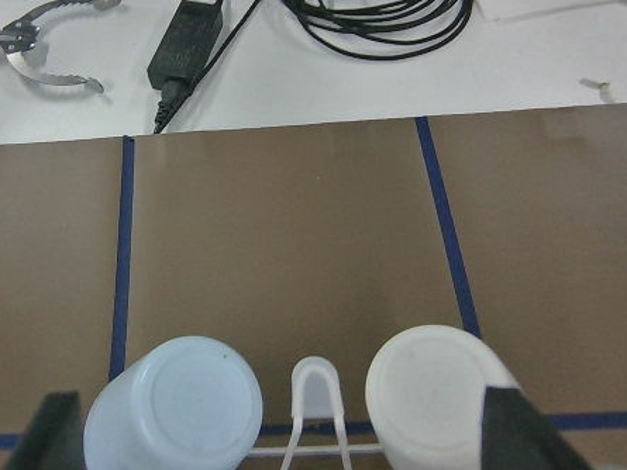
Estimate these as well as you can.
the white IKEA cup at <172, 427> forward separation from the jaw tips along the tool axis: 10 cm
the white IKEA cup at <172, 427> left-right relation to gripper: Left
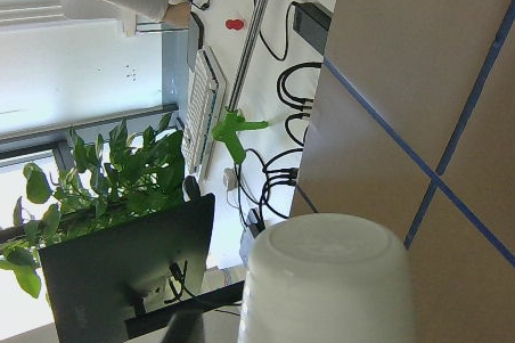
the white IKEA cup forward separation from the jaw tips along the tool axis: 1 cm
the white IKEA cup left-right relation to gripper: Left
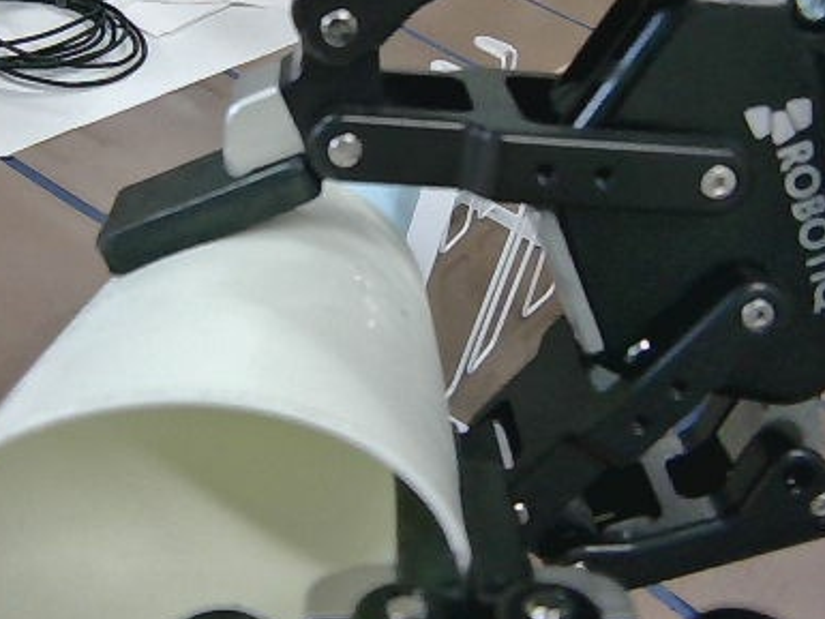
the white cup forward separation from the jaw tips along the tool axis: 3 cm
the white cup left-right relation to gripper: Left
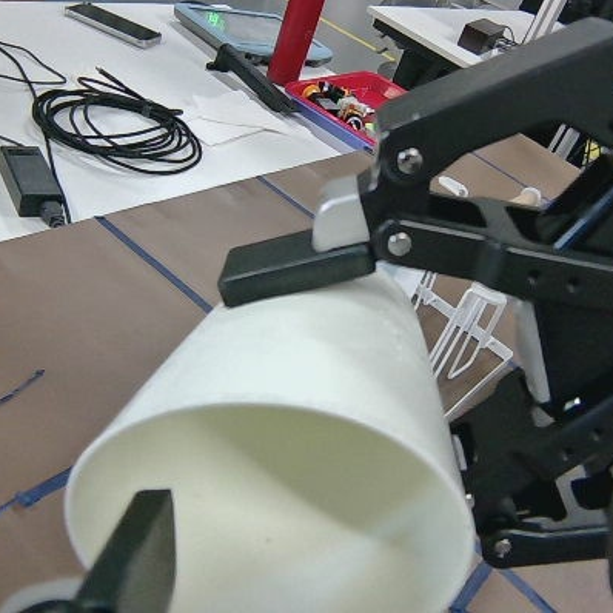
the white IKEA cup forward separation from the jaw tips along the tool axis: 3 cm
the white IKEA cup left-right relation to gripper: Left
